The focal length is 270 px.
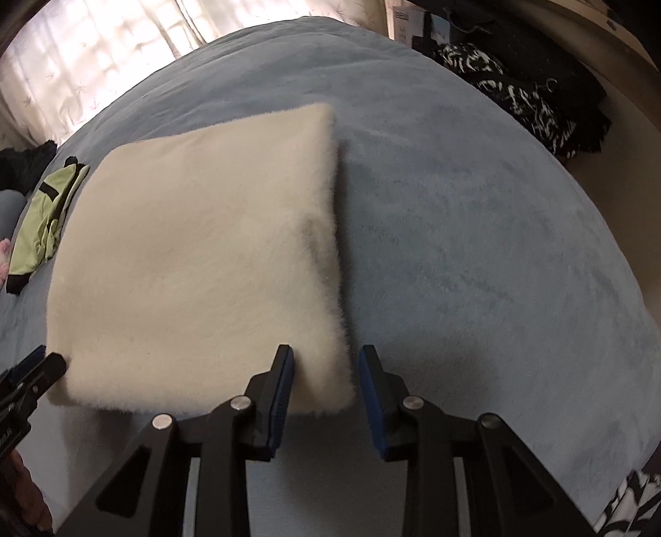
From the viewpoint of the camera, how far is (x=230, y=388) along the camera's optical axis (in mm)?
116

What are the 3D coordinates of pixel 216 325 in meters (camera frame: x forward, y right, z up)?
(0.132, -0.061, -0.030)

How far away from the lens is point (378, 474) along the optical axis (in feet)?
0.377

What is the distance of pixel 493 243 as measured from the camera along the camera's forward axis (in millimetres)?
176

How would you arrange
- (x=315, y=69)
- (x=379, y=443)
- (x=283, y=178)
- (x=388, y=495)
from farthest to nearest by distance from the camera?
1. (x=315, y=69)
2. (x=283, y=178)
3. (x=388, y=495)
4. (x=379, y=443)

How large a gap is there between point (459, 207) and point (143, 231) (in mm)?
246

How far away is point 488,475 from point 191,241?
18.7 cm

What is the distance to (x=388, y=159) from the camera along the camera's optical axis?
0.764 ft

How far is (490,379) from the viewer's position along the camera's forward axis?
12.9 centimetres

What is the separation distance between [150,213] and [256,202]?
8.9 cm

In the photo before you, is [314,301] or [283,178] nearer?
[314,301]

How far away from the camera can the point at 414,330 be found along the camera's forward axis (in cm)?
15.4

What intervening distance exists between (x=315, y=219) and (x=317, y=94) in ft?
0.918

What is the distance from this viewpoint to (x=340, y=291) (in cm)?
17.5

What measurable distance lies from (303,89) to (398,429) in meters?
0.421

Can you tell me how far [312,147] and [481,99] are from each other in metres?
0.302

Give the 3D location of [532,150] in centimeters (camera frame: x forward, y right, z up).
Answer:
(23.0, 24.5, 14.7)

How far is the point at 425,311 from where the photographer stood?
0.158 meters

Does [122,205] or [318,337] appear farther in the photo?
[122,205]

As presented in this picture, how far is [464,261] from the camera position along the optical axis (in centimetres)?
17.2

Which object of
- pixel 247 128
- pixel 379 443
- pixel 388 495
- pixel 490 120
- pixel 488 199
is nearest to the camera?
pixel 379 443

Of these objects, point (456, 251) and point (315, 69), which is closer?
point (456, 251)

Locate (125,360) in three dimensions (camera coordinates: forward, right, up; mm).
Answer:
(119, -125, -54)
